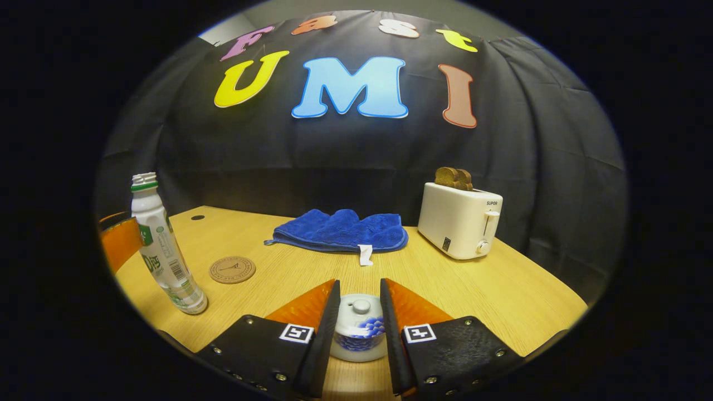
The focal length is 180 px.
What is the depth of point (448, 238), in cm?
29.4
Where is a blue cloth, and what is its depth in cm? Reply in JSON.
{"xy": [318, 231], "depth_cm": 33.7}
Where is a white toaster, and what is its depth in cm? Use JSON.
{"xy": [459, 218], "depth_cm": 27.1}
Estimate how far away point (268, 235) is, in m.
0.352
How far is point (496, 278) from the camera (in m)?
0.197
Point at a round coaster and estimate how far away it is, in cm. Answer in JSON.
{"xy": [231, 270], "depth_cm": 19.6}
